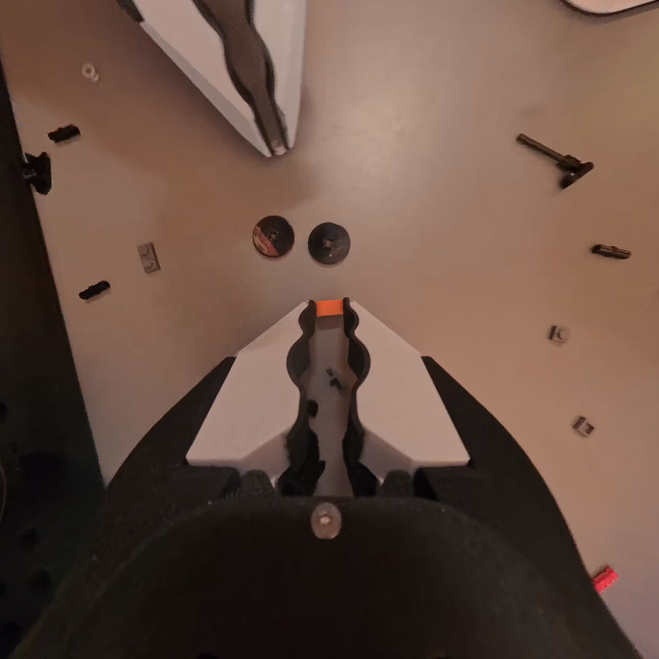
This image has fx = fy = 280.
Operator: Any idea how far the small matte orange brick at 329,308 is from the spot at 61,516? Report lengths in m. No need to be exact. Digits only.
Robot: 0.18
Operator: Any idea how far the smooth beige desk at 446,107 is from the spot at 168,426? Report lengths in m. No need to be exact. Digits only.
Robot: 0.21
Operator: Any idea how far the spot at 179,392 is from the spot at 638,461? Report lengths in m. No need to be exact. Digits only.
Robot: 0.26
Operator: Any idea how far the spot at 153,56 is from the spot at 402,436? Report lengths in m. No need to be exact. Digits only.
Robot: 0.25
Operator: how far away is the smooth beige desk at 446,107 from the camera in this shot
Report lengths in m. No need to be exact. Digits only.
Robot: 0.16
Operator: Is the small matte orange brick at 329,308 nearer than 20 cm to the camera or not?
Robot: Yes
